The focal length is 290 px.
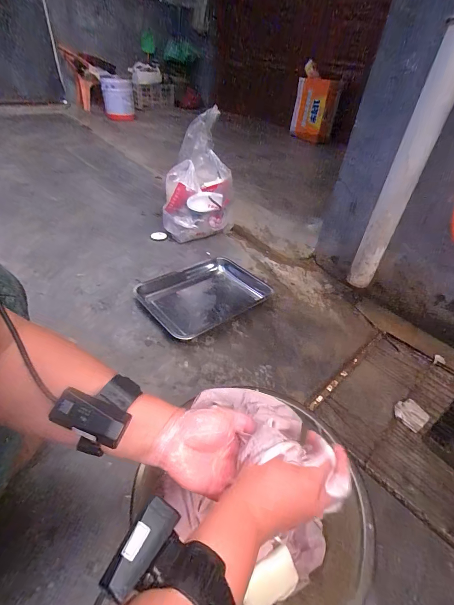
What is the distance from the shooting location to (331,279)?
1081 mm

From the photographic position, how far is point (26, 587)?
42.1 cm

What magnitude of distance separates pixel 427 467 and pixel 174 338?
0.65 meters

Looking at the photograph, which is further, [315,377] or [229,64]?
[229,64]

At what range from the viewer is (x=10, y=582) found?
42.2 centimetres

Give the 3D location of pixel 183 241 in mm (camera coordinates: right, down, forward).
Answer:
(-179, -246, 1198)

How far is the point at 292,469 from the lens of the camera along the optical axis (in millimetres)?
304

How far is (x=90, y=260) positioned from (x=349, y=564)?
3.476 feet

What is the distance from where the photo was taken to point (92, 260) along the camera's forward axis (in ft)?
3.47

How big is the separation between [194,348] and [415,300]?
68.3cm

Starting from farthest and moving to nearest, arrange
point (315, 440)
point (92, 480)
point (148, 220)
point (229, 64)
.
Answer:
1. point (229, 64)
2. point (148, 220)
3. point (92, 480)
4. point (315, 440)

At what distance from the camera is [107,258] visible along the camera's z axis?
108.5 cm

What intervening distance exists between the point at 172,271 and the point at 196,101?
2.12 metres

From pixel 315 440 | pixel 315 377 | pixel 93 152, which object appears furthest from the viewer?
pixel 93 152

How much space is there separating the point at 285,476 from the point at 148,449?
0.15m

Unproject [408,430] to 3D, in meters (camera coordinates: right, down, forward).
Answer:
(0.409, 0.289, 0.663)

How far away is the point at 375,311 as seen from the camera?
988 millimetres

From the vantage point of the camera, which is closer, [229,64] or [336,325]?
[336,325]

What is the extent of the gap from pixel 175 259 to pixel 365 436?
2.729 feet

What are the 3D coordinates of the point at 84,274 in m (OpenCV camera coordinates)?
(-0.476, -0.093, 0.988)

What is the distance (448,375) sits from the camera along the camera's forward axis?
0.79m

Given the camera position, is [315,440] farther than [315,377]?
No

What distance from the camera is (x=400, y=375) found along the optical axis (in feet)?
2.56
